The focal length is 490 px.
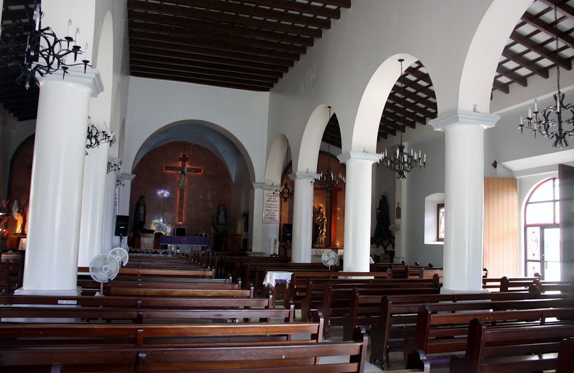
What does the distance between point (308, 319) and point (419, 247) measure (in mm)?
9833

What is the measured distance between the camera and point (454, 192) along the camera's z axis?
6.26 meters

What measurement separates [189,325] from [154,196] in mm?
19337

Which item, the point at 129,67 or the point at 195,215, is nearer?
the point at 129,67

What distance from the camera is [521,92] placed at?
36.3 ft

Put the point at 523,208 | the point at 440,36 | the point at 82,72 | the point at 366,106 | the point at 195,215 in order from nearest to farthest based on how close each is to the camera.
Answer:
the point at 82,72
the point at 440,36
the point at 366,106
the point at 523,208
the point at 195,215

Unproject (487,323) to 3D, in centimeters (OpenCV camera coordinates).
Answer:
(219, 150, 536)

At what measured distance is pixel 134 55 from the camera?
1300 cm

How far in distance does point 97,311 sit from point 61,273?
1822 millimetres

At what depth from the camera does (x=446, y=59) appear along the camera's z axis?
656 cm

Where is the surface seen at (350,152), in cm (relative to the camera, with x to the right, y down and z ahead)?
(120, -64, 929)

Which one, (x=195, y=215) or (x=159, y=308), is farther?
(x=195, y=215)

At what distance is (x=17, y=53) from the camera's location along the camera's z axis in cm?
403

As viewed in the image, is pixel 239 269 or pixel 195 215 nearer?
pixel 239 269

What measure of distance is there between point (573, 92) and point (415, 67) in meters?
3.34

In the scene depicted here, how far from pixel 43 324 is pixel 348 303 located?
4.36 m

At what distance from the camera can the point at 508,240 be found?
12.2m

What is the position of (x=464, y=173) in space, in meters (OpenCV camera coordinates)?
(2.24, -0.17, 6.21)

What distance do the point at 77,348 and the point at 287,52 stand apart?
1118 cm

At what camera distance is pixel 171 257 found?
1275 cm

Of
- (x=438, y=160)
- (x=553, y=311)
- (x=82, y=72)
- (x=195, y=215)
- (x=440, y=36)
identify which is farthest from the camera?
(x=195, y=215)

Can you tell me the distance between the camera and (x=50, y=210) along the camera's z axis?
505 centimetres

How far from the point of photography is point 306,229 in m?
12.4
